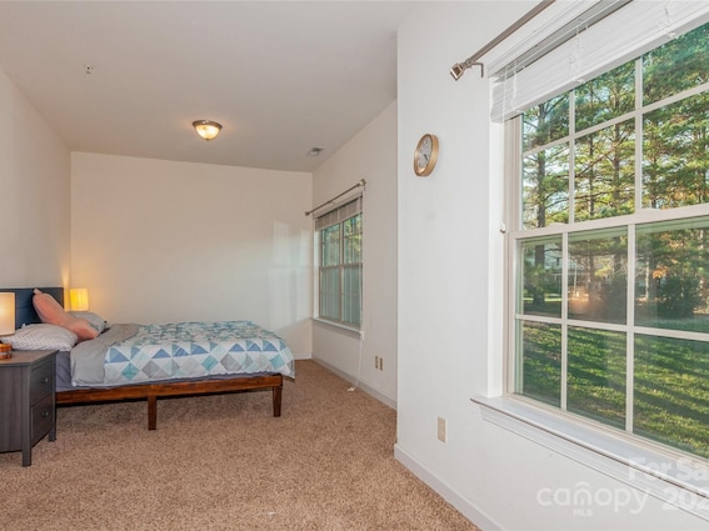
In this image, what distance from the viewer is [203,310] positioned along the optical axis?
5998 millimetres

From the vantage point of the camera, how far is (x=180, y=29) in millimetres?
2804

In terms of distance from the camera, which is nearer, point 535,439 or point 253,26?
point 535,439

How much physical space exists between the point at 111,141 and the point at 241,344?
3025mm

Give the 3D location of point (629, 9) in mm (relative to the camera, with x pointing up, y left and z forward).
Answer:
(813, -873, 1438)

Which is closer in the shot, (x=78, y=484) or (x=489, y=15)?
(x=489, y=15)

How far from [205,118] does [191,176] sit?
1.84 m

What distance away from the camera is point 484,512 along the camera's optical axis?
2.00 m

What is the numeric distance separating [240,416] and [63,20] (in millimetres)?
2993

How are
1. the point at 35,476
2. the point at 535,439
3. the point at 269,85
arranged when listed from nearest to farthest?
the point at 535,439 → the point at 35,476 → the point at 269,85

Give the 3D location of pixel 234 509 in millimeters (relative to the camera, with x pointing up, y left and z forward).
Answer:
(-1195, 588, 2234)

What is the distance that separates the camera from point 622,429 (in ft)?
5.03

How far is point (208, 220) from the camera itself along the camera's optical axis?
6.06 m

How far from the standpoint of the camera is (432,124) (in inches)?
98.2

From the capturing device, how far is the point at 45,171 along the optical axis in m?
4.50

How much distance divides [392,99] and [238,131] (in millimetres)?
1725

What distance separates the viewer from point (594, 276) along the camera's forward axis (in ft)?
5.40

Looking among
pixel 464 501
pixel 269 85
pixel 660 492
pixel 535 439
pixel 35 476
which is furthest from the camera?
pixel 269 85

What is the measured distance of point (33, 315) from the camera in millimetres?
3831

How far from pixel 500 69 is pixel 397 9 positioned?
1.01 m

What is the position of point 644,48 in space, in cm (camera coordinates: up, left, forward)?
(68, -91, 142)

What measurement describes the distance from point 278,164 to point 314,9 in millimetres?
3523

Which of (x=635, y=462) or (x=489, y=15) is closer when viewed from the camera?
(x=635, y=462)
